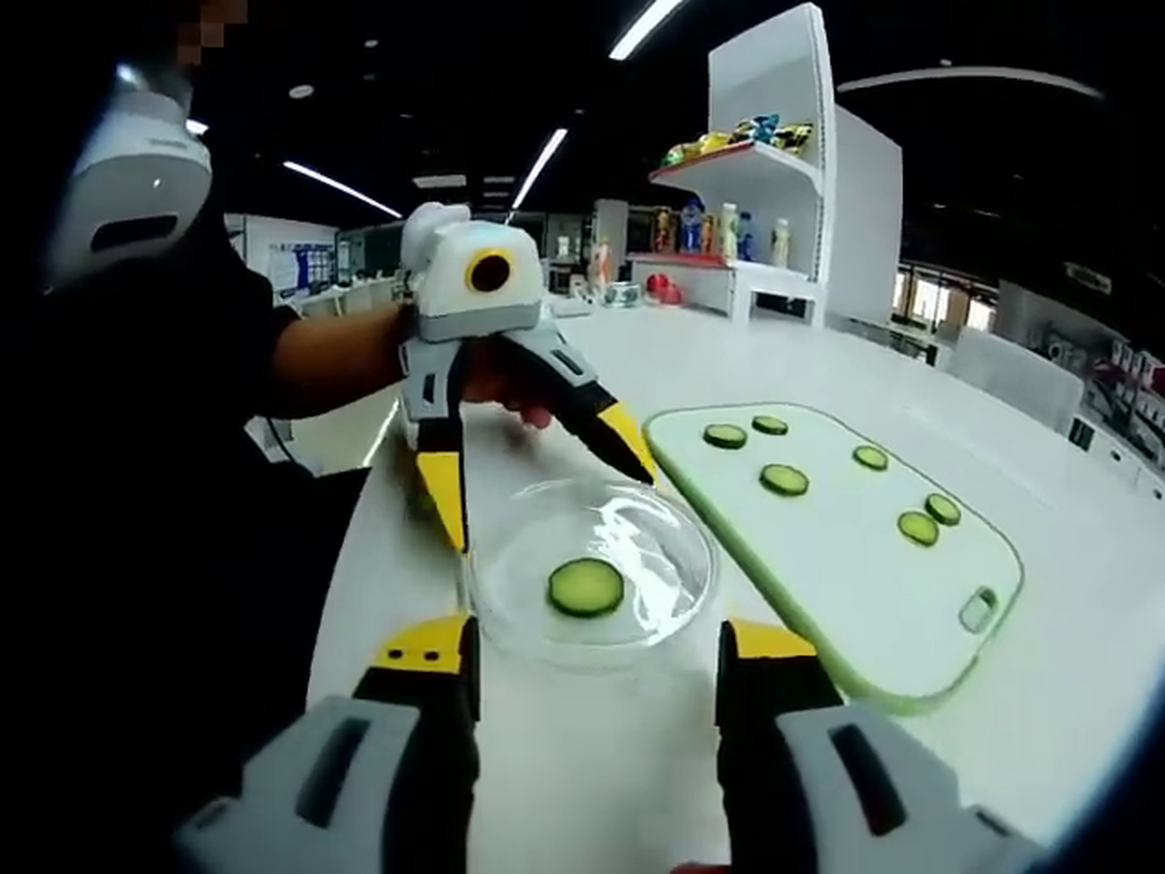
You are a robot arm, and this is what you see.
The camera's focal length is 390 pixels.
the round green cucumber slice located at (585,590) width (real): 31 mm
